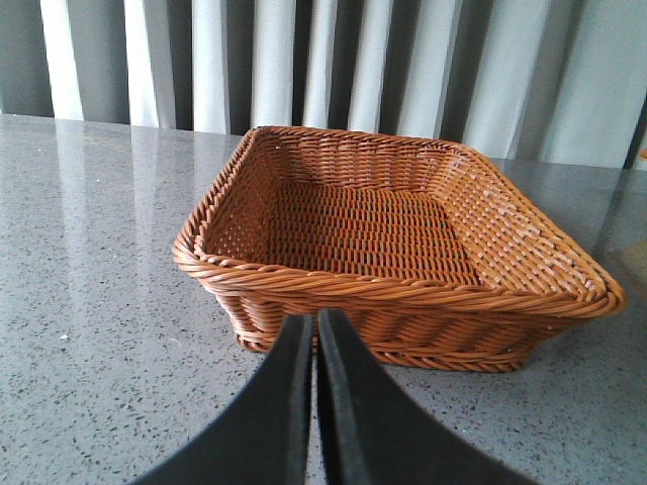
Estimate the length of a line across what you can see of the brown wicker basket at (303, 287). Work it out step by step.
True span ≈ 24.1 cm
Opposite edges: (181, 229), (604, 270)
Span in the image = √((604 - 181)² + (270 - 229)²) = 425 px
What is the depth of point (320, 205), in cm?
49.6
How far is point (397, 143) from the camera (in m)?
0.540
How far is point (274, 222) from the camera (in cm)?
44.9
